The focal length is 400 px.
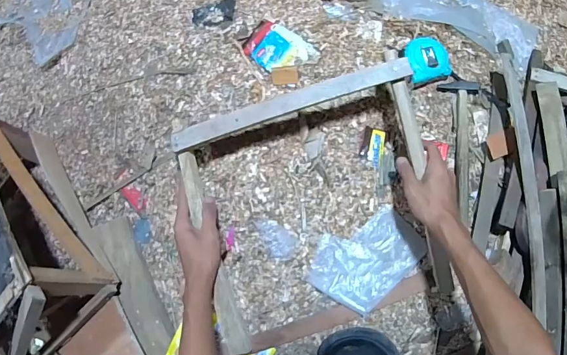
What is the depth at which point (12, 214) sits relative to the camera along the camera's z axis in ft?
2.139

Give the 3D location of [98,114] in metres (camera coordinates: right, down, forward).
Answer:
(-0.334, -0.110, 0.658)

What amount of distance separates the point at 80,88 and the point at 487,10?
77.5 centimetres

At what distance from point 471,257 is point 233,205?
35.1cm

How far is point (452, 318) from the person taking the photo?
0.565 meters

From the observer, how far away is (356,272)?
22.91 inches

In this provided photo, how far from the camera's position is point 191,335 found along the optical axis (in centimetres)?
43.9

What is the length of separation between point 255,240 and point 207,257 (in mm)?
107

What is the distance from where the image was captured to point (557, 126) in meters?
0.529

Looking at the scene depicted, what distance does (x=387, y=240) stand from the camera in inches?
23.27

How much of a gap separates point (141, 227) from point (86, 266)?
0.429 feet

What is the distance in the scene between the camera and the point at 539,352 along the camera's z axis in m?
0.299

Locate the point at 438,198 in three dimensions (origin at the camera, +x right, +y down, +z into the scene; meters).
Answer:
(0.194, 0.027, 0.478)

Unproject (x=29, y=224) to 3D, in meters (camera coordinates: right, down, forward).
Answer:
(-0.487, 0.089, 0.651)

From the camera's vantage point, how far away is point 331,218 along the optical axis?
604mm

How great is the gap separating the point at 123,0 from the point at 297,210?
0.501m

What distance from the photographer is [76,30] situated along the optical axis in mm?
670
